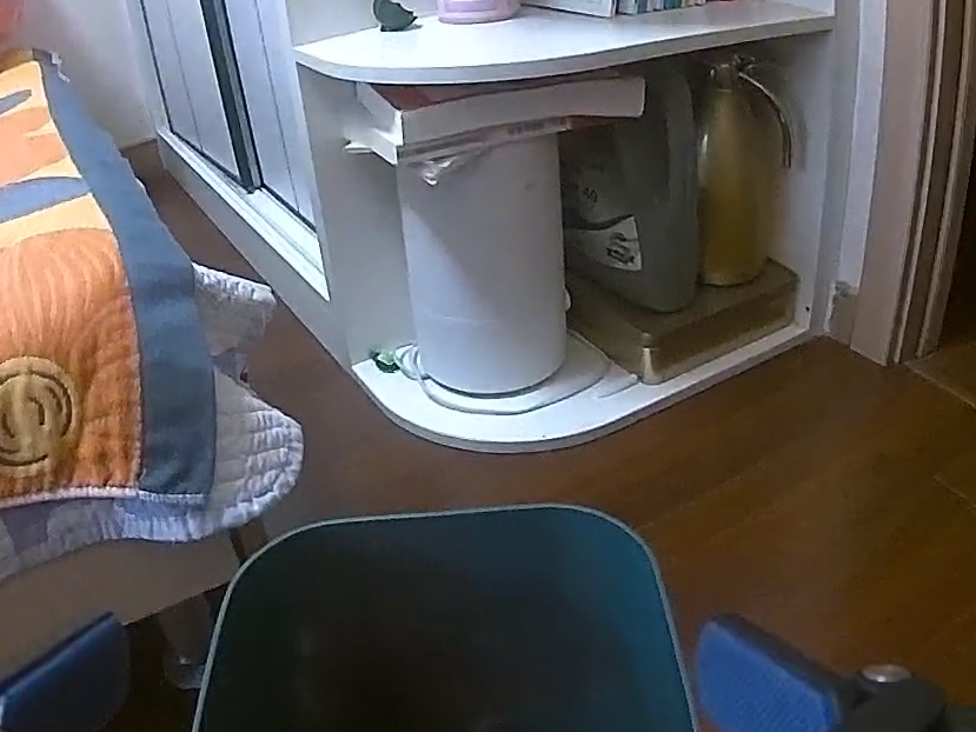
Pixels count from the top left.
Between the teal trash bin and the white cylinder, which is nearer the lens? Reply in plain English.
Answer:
It's the teal trash bin.
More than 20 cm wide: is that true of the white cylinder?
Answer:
no
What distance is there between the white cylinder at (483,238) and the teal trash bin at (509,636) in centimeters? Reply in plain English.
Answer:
About 45.8 cm, straight-line.
